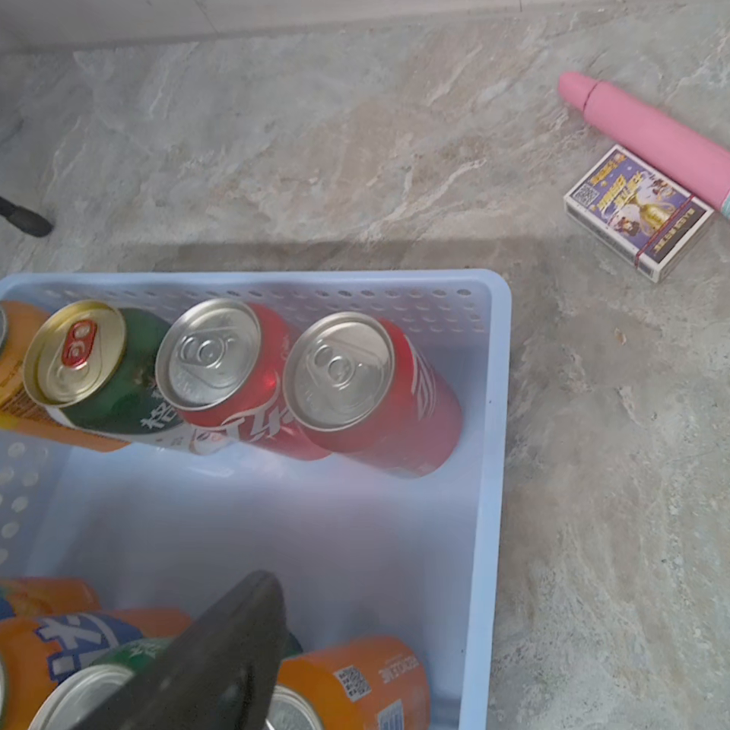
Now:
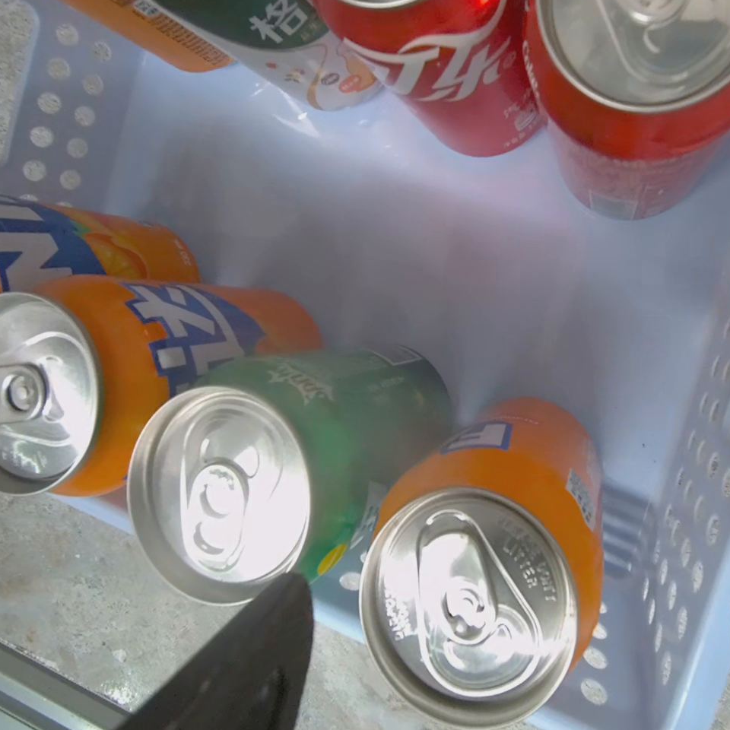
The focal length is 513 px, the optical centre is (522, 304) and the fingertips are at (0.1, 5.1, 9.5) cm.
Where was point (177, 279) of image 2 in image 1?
[77, 610]
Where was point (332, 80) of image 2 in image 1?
[204, 437]
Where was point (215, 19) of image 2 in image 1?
[117, 426]
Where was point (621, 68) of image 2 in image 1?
[330, 411]
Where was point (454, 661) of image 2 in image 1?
out of view
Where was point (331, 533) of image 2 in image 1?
out of view
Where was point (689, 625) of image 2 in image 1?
out of view
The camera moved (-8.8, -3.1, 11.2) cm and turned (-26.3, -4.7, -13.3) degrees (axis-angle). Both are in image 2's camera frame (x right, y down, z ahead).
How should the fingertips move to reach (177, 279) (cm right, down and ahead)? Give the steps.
In image 1: (77, 610)
Lens distortion: small, but non-square pixels can throw off triangulation
Estimated depth ≈ 24.0 cm
Right of the camera = (x - centre x) · depth / focal length = (177 - 522) · 24.0 / 513 = -16.1 cm
Down from the camera = (y - centre y) · depth / focal length = (279 - 304) · 24.0 / 513 = -1.2 cm
From the fingertips = (right, down, depth) - fingertips = (-16.1, -1.2, 24.0) - (0.1, 5.1, 9.5) = (-16.2, -6.3, 14.5) cm
Would the fingertips close on that exact spot? no
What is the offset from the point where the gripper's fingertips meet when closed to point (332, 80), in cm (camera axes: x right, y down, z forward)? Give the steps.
In image 1: (204, 437)
Lens distortion: small
Corrected for the turn = (204, 437) rotated by (26.3, 4.7, 13.3) degrees = (260, 128)
Shift in x = 260 - 332 = -72 px
Pixels from centre = 260 - 522 = -262 px
Depth = (focal length · move right - pixels from centre · move ahead) / shift = (513 · (-8.8) - (-262) · 11.2) / (-72) = (-4514.4 - (-2934.4)) / (-72) = -1580 / (-72) = 21.9 cm
Right of the camera ≈ -8.1 cm
Down from the camera ≈ -8.9 cm
From the fingertips = (right, down, depth) - fingertips = (-8.1, -8.9, 21.9) - (0.1, 5.1, 9.5) = (-8.2, -14.0, 12.4) cm
Would the fingertips close on that exact spot? no
